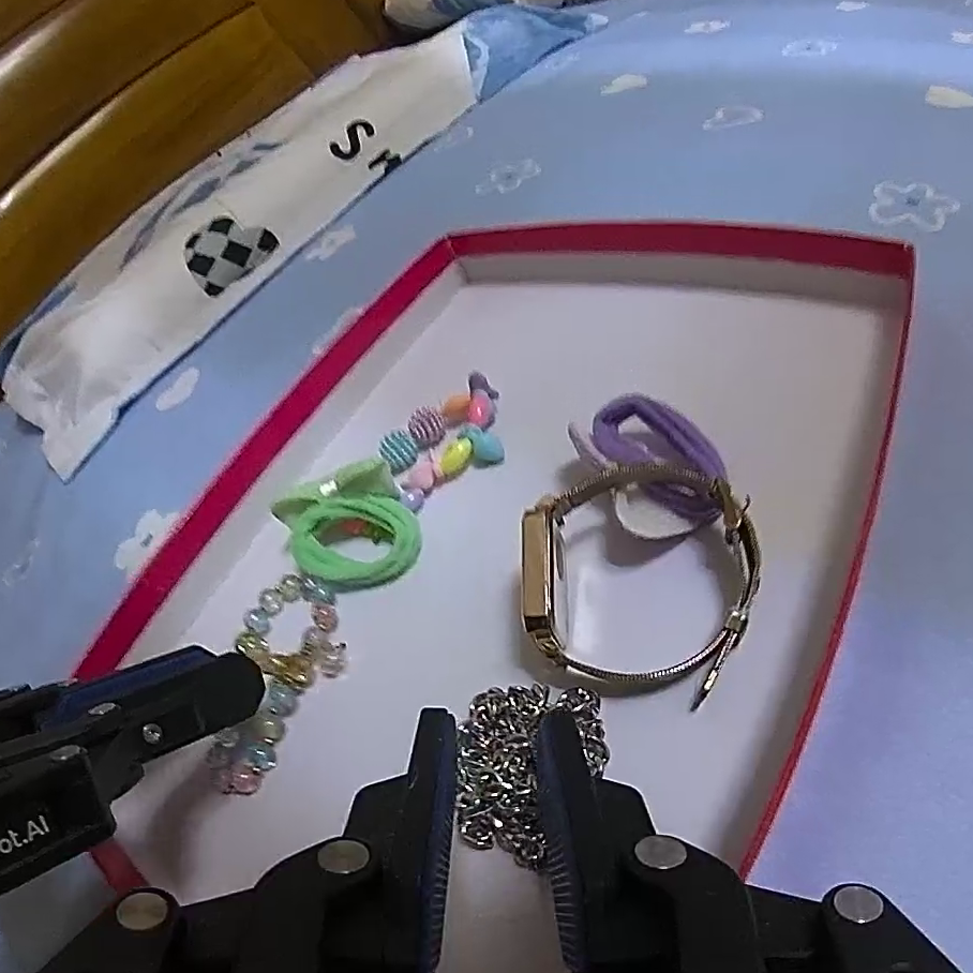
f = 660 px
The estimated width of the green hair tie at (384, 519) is 3.1 centimetres.
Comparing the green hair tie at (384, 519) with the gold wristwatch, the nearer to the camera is the gold wristwatch.
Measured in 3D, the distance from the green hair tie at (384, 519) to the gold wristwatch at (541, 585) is 7.5 centimetres.
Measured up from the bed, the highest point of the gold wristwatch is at 2.6 centimetres.
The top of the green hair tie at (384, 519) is 1.7 centimetres above the bed.
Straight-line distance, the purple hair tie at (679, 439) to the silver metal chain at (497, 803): 11.2 centimetres.
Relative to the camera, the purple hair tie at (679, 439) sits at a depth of 18.3 centimetres.
